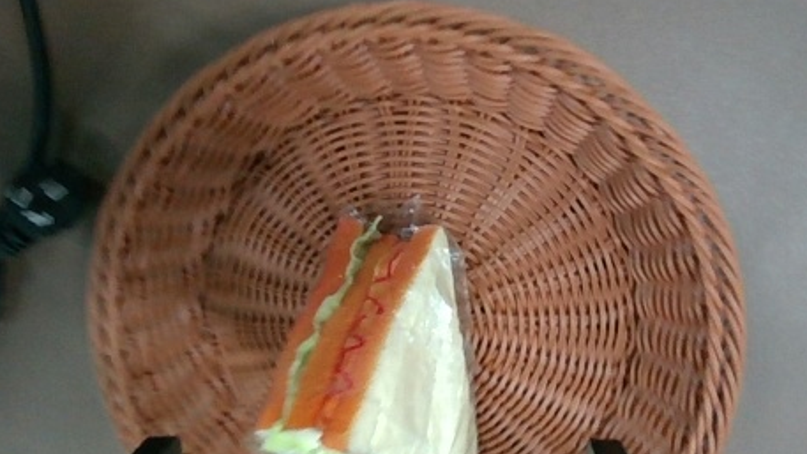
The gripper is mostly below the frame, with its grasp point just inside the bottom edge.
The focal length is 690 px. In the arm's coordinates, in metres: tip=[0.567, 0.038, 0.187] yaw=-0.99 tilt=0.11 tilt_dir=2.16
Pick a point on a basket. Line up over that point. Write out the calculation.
Basket: pixel (613, 202)
Going straight down, the gripper lands at: (442, 302)
Error right in the picture ≈ 0.077 m
Error up in the picture ≈ 0.037 m
Picture right, in the arm's axes = (cos(yaw), sin(yaw)) = (cos(-0.99), sin(-0.99)) = (0.549, -0.836)
Picture up, in the arm's axes = (-sin(yaw), cos(yaw)) = (0.836, 0.549)
Move = error right × picture right + error up × picture up = 0.077 × (0.549, -0.836) + 0.037 × (0.836, 0.549) = (0.073, -0.044) m
Goal = tip + move = (0.567, 0.038) + (0.073, -0.044) = (0.640, -0.006) m
Length of the move = √(0.073² + (-0.044)²) = 0.085 m
Lined up already (within 0.02 m)? 0.085 ≥ 0.02, so no
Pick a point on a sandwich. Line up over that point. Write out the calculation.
Sandwich: pixel (384, 371)
Going straight down, the gripper lands at: (442, 302)
Error right in the picture ≈ -0.017 m
Error up in the picture ≈ -0.014 m
Picture right, in the arm's axes = (cos(yaw), sin(yaw)) = (cos(-0.99), sin(-0.99)) = (0.549, -0.836)
Picture up, in the arm's axes = (-sin(yaw), cos(yaw)) = (0.836, 0.549)
Move = error right × picture right + error up × picture up = -0.017 × (0.549, -0.836) + (-0.014) × (0.836, 0.549) = (-0.021, 0.007) m
Goal = tip + move = (0.567, 0.038) + (-0.021, 0.007) = (0.546, 0.045) m
Length of the move = √((-0.021)² + 0.007²) = 0.022 m
Lined up already (within 0.02 m)? 0.022 ≥ 0.02, so no
